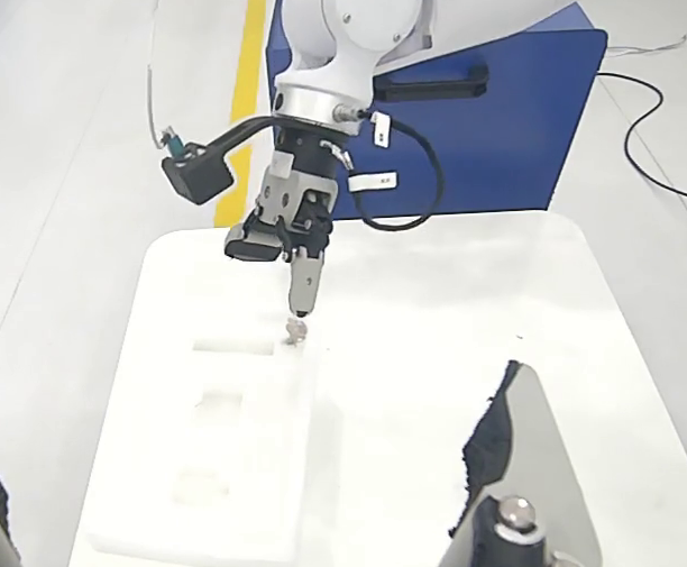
**Is the camera more than 80 centimetres away from the point at 40,282?
[1] No [2] Yes**
2

**Is the point at 107,119 out past 370 centimetres from the camera?
[1] No [2] Yes**
1

**how far the point at 156,501 from the point at 107,119
[1] 116.1 centimetres [2] 209.1 centimetres [3] 64.5 centimetres**
2

**What is the depth value of the point at 470,243?
[1] 77.5 centimetres [2] 160.2 centimetres [3] 37.5 centimetres [4] 331.3 centimetres**
1

**Let me know the depth of the point at 385,312.
[1] 143.3 centimetres [2] 206.8 centimetres [3] 99.2 centimetres [4] 68.7 centimetres**
4

**camera to the point at 156,501 distance pls
[1] 94.8 centimetres [2] 192.3 centimetres [3] 23.1 centimetres [4] 46.8 centimetres**
4

**how far away is the point at 385,312 from the point at 470,243
[1] 9.1 centimetres [2] 17.0 centimetres**
2

